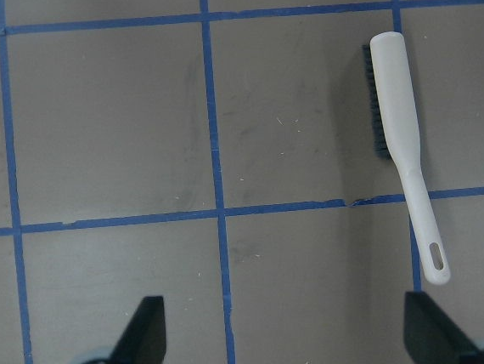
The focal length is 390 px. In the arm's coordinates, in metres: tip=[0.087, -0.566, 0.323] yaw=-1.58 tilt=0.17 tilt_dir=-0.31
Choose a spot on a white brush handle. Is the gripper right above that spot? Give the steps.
White brush handle: pixel (389, 54)
Where the gripper would land: (251, 222)
Offset right in the picture ≈ 0.152 m
Offset up in the picture ≈ 0.187 m
Picture right, in the arm's axes = (cos(yaw), sin(yaw)) = (cos(-1.58), sin(-1.58)) = (-0.009, -1.000)
Picture up, in the arm's axes = (-sin(yaw), cos(yaw)) = (1.000, -0.009)
Move = offset right * picture right + offset up * picture up = 0.152 * (-0.009, -1.000) + 0.187 * (1.000, -0.009) = (0.186, -0.154) m
Goal = tip + move = (0.087, -0.566) + (0.186, -0.154) = (0.273, -0.720) m
Length of the move = sqrt(0.186^2 + (-0.154)^2) = 0.241 m
Lined up (within 0.02 m)? 0.241 >= 0.02, so no
